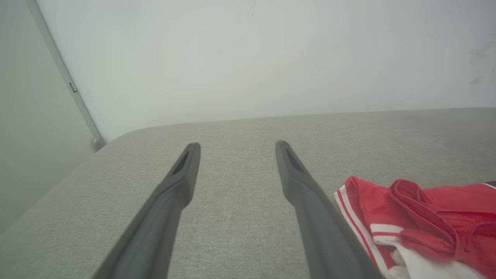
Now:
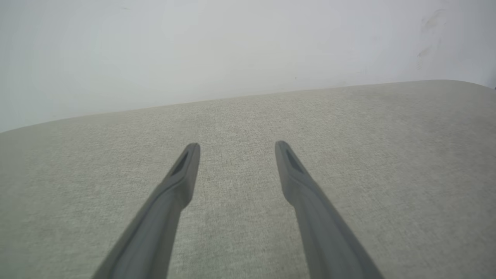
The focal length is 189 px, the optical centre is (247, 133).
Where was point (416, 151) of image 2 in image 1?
[431, 158]
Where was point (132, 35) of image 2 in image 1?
[223, 69]
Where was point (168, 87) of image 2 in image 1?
[242, 105]
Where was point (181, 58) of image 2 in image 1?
[254, 85]
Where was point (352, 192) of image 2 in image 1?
[376, 175]
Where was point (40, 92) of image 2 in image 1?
[156, 104]
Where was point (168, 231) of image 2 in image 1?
on the gripper
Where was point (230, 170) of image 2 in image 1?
[298, 157]
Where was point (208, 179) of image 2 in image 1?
hidden
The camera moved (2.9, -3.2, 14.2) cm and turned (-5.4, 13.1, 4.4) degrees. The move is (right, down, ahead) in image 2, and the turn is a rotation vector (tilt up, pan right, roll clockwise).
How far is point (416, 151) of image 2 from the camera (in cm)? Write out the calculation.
Same point in image 1: (431, 158)
Lens distortion: too large to triangulate
Depth: about 20.6 cm
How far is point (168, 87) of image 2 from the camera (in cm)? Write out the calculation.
Same point in image 1: (242, 105)
Lens distortion: small
With the camera's turn undone = (242, 105) rotated by (5.4, -13.1, -4.4) degrees = (194, 87)
Parallax in x = 194 - 168 = 26 px
Pixels from centre = 194 - 247 = -53 px
Depth = (focal length * move right - pixels from centre * move ahead) / parallax = (189 * 2.9 - (-53) * 14.2) / 26 = (548.1 - (-752.6)) / 26 = 1300.7 / 26 = 50.0 cm
